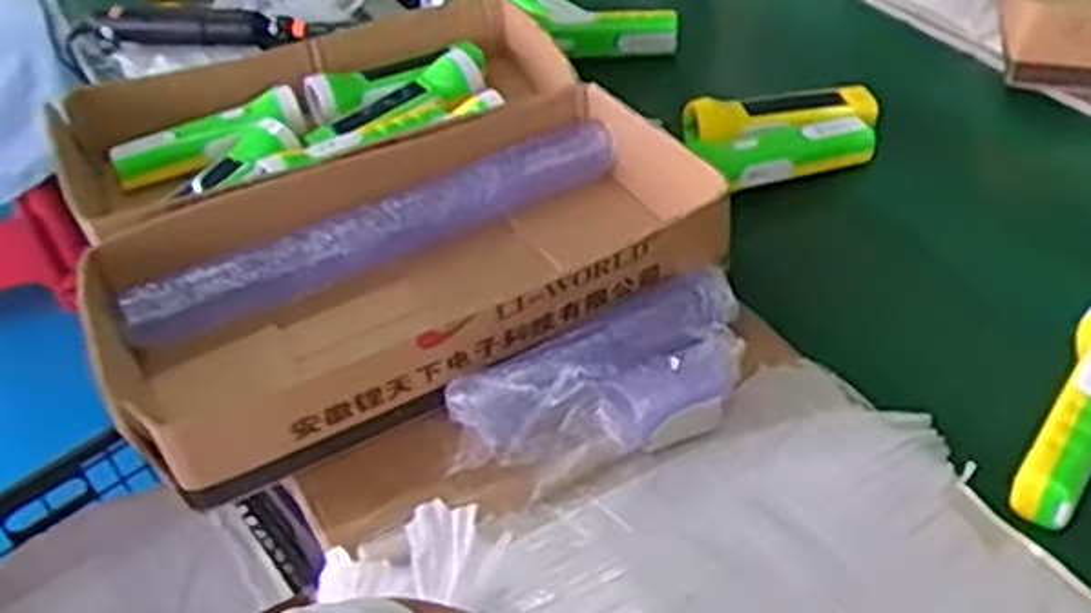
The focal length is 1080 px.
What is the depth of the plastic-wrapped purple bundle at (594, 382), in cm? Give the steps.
Edge pixels: (448, 471), (738, 336)
Actual size ≈ 20.6 cm
Apparent size = √((738 - 448)² + (471 - 336)²) = 320 px
Distance = focal length × actual size / apparent size = 1080 × 20.6 / 320 = 69.5 cm
